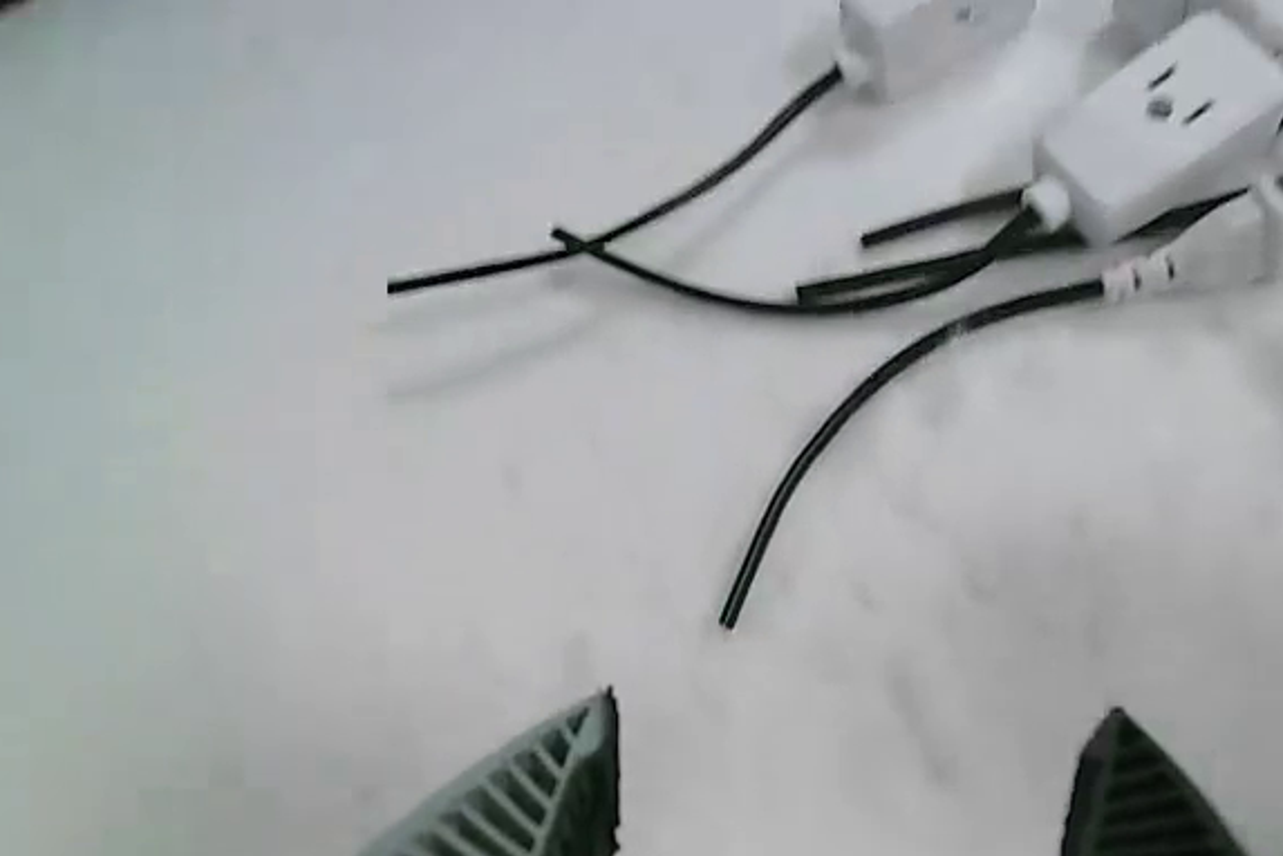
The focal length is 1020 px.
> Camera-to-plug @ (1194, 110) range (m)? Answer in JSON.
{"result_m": 0.202}
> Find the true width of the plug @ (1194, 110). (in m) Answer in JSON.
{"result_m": 0.029}
